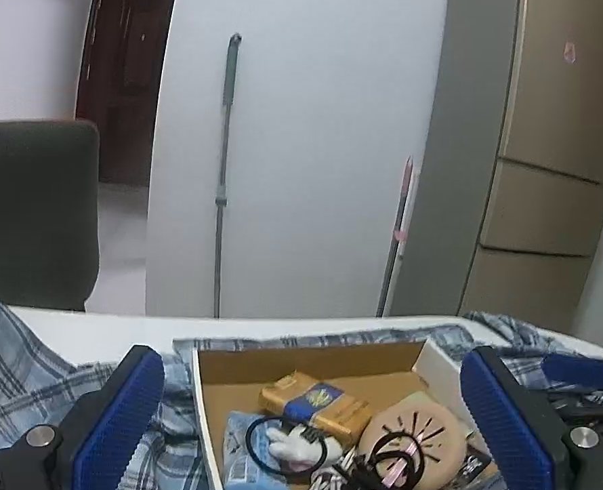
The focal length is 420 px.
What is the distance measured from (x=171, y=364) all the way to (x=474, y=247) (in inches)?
38.22

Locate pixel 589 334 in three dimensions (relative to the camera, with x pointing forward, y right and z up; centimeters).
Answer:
(141.9, 120.8, -38.5)

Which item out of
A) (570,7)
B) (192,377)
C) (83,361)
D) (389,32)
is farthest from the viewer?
(389,32)

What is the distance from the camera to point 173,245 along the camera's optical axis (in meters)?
1.427

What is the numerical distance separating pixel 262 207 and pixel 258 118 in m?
0.305

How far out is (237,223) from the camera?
1445 mm

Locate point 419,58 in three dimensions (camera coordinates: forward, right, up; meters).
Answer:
(1.360, 0.423, 0.674)

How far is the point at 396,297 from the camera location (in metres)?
1.619

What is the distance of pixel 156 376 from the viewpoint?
0.359 ft

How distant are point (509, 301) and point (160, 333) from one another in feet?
3.554

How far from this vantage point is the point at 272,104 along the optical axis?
4.382 ft

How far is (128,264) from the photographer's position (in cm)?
248.3

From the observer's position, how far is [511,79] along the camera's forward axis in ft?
3.114

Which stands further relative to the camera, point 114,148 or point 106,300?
point 114,148

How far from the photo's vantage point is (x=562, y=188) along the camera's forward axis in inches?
41.89

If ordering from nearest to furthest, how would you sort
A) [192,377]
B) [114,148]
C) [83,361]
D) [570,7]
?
[192,377] < [83,361] < [570,7] < [114,148]

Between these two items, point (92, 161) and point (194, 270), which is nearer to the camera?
point (92, 161)

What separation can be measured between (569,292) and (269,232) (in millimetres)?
1088

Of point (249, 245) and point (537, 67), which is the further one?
point (249, 245)

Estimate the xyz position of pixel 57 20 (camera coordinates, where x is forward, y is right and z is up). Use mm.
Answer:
(2595, -2003, 1801)

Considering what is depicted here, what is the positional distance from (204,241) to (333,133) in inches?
23.09

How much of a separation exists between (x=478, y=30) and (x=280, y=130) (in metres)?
0.739

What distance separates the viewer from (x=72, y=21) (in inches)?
114.15
